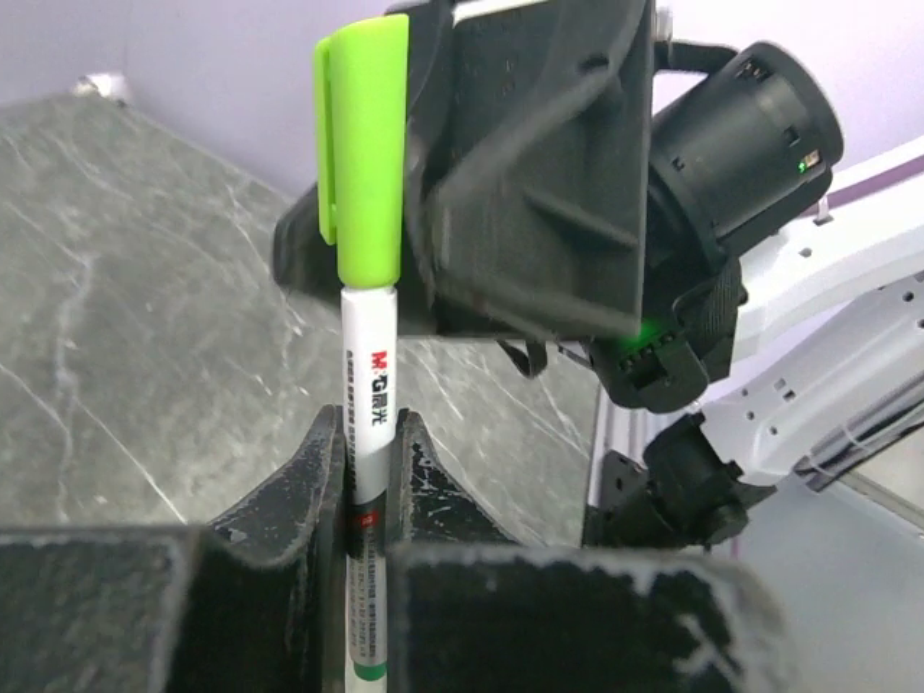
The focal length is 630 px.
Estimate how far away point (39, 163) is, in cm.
62.0
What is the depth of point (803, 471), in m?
0.754
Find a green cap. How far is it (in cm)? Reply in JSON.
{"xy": [363, 51], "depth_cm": 8.6}
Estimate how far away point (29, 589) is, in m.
0.032
